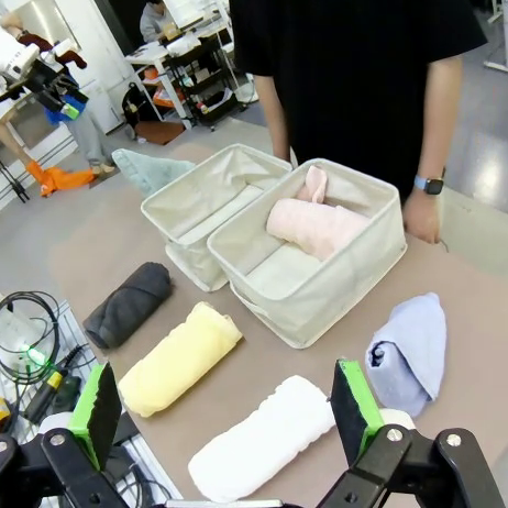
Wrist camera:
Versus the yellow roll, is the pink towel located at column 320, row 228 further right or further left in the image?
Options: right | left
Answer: right
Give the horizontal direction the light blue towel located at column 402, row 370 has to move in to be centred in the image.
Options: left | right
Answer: left
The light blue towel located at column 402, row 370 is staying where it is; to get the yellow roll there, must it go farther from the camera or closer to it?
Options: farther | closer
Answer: closer
